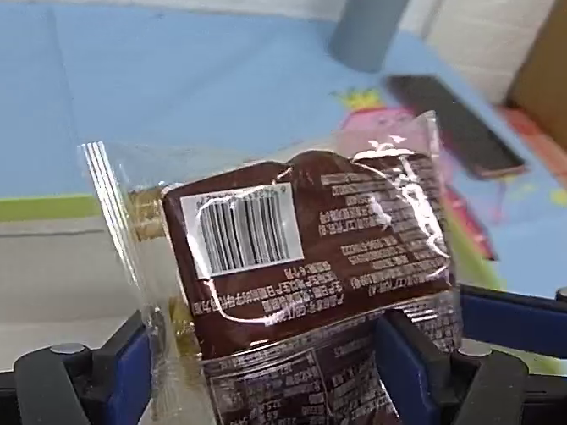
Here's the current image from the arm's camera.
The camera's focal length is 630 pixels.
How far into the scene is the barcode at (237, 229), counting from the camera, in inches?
About 5.6 inches
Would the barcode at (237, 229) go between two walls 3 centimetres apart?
Yes
